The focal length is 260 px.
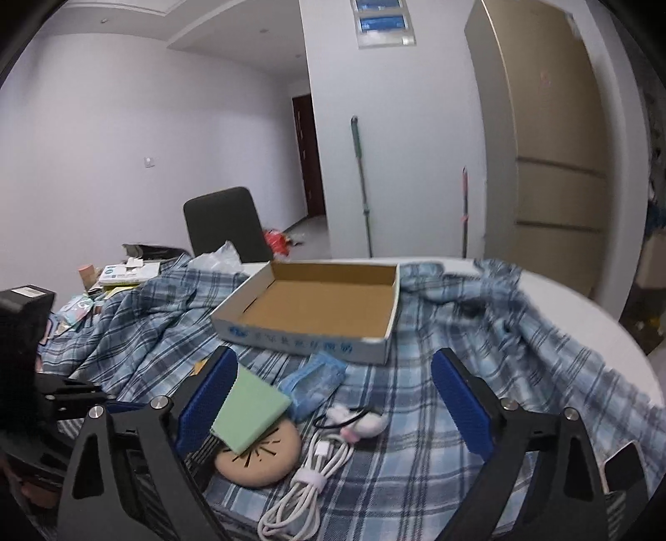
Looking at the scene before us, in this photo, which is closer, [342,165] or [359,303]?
[359,303]

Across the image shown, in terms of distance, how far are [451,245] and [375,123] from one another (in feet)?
2.686

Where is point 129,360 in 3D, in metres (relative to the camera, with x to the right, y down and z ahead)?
(-0.306, 0.125, 0.282)

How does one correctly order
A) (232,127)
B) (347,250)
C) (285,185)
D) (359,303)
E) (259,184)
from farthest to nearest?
(285,185) → (259,184) → (232,127) → (347,250) → (359,303)

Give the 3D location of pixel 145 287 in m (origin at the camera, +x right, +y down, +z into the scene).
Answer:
(-0.350, 0.018, 0.390)

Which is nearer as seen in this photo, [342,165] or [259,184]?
[342,165]

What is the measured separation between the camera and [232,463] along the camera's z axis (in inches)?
6.12

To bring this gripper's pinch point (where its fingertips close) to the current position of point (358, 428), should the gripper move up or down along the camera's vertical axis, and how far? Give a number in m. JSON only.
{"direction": "down", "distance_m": 0.079}

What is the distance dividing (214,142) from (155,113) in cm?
79.3

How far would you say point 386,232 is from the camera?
57.59 inches

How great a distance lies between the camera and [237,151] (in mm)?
2477

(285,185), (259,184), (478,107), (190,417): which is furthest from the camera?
(285,185)

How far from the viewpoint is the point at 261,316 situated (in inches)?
15.16

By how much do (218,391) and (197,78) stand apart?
282.0 centimetres

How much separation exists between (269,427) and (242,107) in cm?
324.5

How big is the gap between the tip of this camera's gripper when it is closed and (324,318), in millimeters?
237

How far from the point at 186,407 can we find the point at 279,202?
11.953 ft

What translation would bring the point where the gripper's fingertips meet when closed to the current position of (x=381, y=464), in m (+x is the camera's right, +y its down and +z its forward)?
(0.039, 0.114, 0.034)

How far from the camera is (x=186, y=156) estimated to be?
1799 mm

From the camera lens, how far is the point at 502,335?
0.751 feet

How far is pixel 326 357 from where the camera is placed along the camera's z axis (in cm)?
25.8

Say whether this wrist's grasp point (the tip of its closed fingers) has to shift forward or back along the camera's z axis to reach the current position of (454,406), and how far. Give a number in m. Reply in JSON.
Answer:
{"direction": "back", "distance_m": 0.045}

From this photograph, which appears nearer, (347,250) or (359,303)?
(359,303)

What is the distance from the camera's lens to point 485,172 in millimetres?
1132

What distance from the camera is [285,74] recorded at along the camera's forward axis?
293.0 centimetres

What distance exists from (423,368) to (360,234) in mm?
1314

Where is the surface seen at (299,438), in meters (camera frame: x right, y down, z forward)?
(-0.027, 0.136, 0.185)
